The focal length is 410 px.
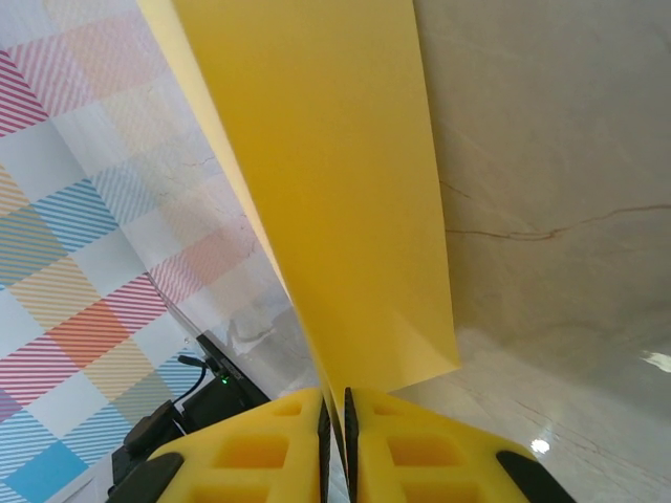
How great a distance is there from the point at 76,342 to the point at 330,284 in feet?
2.247

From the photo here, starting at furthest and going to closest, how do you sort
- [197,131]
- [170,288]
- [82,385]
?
[82,385] → [170,288] → [197,131]

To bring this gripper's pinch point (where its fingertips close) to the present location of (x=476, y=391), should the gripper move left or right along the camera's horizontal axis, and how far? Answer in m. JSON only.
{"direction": "right", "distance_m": 0.038}

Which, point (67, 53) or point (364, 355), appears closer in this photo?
point (364, 355)

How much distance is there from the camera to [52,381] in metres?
0.627

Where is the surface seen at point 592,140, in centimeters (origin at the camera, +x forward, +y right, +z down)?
(5.4, 3.5, -1.5)

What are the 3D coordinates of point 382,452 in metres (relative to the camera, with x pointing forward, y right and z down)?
(0.063, 0.008, 0.031)

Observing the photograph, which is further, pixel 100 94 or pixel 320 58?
pixel 100 94

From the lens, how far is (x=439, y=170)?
77 millimetres

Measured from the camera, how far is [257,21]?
63 millimetres

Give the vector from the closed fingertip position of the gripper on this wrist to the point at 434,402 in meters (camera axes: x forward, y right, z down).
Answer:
(0.040, 0.032, 0.014)

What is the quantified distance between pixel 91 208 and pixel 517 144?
2.148 feet

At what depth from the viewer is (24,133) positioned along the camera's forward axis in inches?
20.59

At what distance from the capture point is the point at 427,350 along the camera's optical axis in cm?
10.1

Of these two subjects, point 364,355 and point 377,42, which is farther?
point 364,355

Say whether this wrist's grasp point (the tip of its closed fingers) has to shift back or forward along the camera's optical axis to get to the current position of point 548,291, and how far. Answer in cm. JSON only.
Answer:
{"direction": "back", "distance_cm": 1.9}

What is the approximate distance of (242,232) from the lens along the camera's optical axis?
0.183 meters

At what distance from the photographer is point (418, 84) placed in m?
0.067

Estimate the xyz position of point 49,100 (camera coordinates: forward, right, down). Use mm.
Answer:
(409, -282, -154)

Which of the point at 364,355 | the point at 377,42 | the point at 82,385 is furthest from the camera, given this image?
the point at 82,385

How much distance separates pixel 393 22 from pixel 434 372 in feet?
0.264

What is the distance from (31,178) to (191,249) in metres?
0.401

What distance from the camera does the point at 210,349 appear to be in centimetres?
50.5

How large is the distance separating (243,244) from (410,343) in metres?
0.114

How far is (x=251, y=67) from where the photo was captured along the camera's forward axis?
0.216 ft

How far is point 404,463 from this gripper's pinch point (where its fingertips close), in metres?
0.025

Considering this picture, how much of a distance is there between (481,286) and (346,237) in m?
0.030
